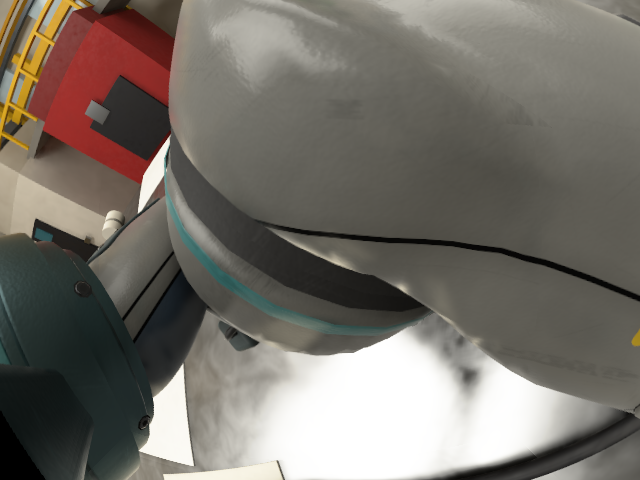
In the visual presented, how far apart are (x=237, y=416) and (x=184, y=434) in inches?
6.22

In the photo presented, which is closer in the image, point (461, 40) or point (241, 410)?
point (461, 40)

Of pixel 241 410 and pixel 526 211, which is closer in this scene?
pixel 526 211

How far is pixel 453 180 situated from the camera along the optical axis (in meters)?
0.021

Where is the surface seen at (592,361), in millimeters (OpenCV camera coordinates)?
(34, 15, 21)

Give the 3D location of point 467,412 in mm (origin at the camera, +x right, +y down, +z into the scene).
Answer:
(122, 143, 181)

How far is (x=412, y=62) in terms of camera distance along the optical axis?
16mm

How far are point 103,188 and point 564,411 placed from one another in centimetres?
382.5

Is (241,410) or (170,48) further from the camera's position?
(170,48)

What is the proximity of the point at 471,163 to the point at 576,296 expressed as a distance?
1.9 cm

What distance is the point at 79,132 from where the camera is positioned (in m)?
1.693

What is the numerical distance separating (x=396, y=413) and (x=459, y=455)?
72 mm

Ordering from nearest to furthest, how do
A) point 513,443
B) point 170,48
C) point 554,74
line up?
1. point 554,74
2. point 513,443
3. point 170,48

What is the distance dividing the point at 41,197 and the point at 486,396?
3659 millimetres

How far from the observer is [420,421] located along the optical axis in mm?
201

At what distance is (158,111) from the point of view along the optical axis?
186.5 cm

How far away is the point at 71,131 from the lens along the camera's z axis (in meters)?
1.647

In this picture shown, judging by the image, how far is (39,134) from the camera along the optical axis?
1.719 meters

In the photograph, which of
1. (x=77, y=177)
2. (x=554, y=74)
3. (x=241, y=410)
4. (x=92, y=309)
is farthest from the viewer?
(x=77, y=177)

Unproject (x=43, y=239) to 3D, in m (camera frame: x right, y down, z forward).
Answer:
(-3.384, -0.006, 2.270)

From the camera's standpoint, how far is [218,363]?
0.378m

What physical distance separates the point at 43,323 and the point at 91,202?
11.455 feet

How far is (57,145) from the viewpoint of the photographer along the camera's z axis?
2207 mm
